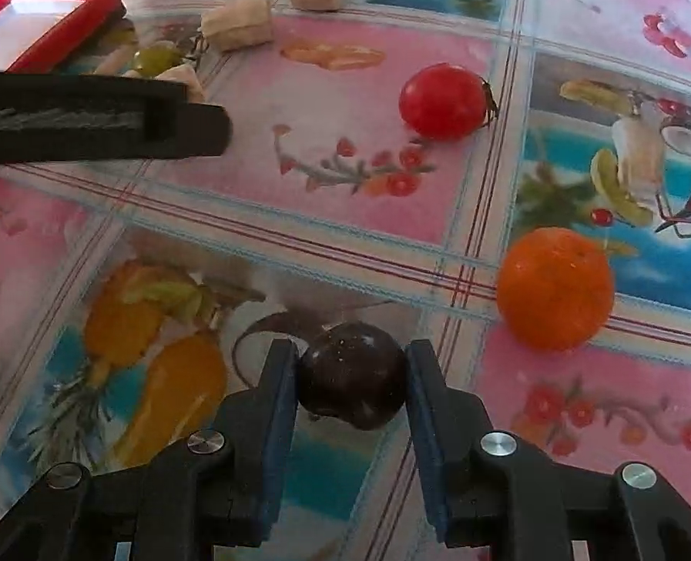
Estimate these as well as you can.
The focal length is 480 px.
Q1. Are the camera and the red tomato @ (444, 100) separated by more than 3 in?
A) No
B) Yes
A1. B

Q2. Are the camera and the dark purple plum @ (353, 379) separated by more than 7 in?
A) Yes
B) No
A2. B

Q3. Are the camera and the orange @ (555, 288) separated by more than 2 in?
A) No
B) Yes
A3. B

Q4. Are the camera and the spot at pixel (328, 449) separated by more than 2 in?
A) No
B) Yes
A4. B

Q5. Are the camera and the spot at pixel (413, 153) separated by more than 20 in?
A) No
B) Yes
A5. A

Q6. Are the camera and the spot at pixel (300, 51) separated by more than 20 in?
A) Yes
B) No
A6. B

